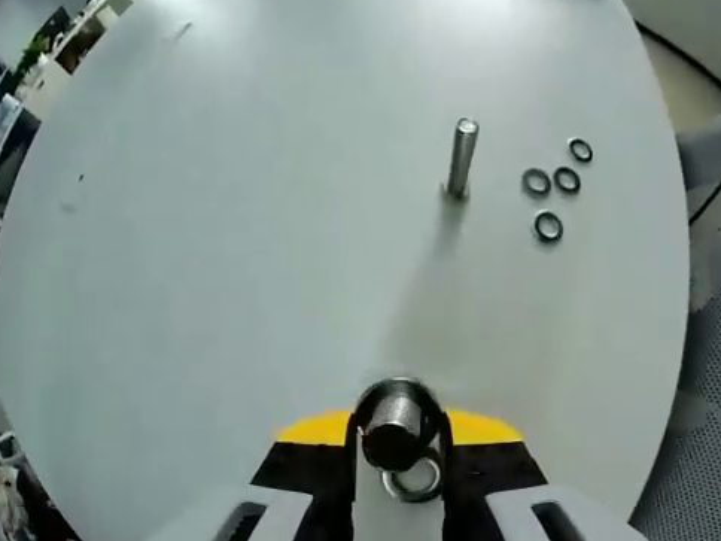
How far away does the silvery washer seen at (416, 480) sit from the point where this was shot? approximately 14.0cm
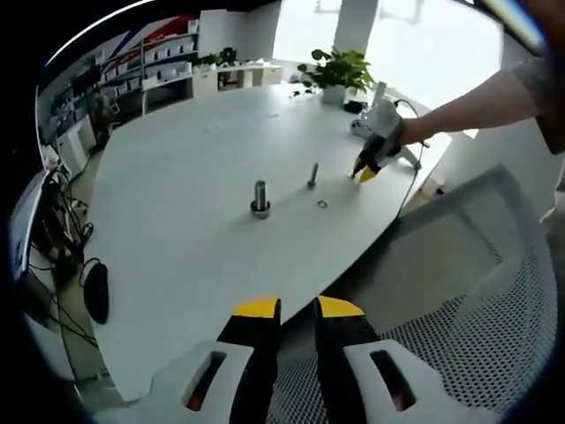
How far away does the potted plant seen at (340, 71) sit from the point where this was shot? approximately 74.8cm
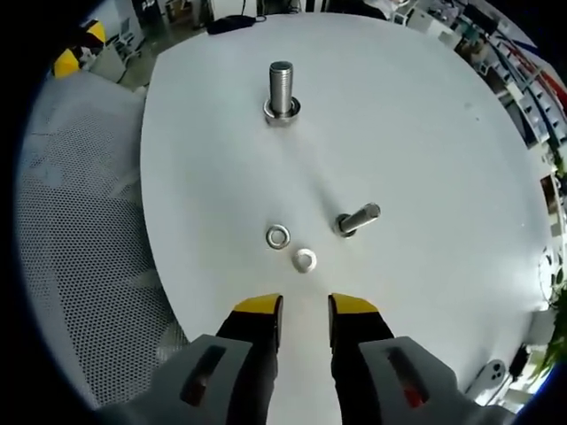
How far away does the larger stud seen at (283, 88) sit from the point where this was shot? approximately 13.3cm
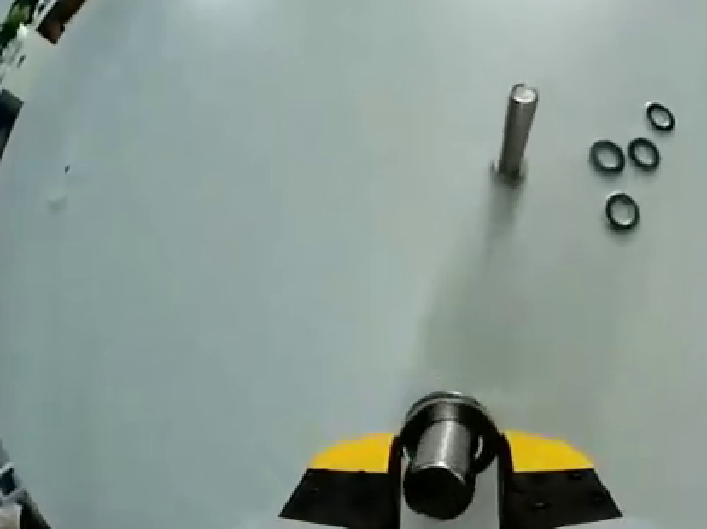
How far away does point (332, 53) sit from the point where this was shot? approximately 19.6cm
